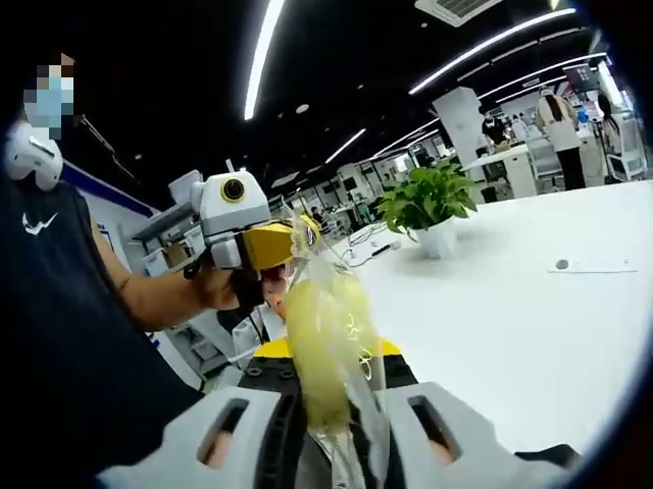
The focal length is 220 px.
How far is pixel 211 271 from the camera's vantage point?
21.3cm

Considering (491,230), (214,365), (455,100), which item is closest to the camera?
(491,230)

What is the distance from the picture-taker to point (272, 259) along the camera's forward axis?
0.127 metres

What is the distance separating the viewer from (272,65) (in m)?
1.799

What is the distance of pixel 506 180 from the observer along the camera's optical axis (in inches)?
94.94

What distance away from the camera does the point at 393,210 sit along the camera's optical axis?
68.4cm

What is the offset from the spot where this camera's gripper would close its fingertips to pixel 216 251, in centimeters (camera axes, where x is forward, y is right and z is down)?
(2.5, -9.9, -4.7)

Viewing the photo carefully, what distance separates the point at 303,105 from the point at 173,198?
249.0cm

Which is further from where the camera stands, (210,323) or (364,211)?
(364,211)

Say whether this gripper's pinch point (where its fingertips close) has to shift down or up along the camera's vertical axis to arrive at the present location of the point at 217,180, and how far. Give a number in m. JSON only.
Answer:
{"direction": "up", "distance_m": 0.118}

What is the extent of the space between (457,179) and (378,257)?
0.563 meters

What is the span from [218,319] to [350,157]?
5318 mm

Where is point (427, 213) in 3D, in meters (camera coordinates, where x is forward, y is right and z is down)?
(0.633, 0.315, -0.087)

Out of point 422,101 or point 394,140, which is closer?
point 422,101

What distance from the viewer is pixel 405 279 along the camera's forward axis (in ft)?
2.253

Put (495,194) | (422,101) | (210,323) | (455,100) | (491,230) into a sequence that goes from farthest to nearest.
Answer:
(422,101), (455,100), (495,194), (210,323), (491,230)

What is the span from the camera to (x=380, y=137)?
5.169 metres

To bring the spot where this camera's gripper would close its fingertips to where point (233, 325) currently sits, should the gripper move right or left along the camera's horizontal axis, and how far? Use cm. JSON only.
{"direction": "left", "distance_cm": 66.8}

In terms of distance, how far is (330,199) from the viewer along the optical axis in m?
5.831

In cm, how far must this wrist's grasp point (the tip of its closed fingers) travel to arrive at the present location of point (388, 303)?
52.5

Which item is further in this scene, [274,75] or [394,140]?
[394,140]

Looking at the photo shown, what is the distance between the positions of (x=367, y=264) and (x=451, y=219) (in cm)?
48.6

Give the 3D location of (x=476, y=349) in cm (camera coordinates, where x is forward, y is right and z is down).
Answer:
(27.9, 26.6, 19.6)

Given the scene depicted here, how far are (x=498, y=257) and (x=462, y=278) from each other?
0.455 ft

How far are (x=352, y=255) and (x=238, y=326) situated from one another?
2.711 ft

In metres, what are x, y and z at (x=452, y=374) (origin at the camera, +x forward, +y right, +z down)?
(0.266, 0.210, 0.227)

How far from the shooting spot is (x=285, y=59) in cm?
177.6
